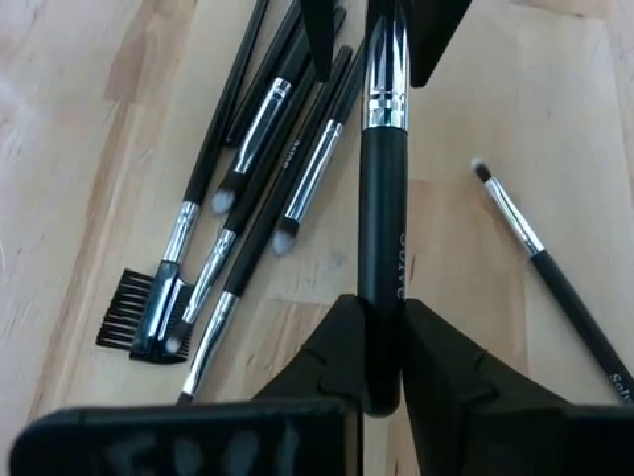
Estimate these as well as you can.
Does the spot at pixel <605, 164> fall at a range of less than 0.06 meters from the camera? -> No.
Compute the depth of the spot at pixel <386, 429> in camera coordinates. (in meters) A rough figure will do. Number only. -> 0.12
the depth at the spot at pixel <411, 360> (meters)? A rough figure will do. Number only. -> 0.08
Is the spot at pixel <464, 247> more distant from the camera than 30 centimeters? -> No.
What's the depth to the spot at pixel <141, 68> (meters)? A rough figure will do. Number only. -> 0.16
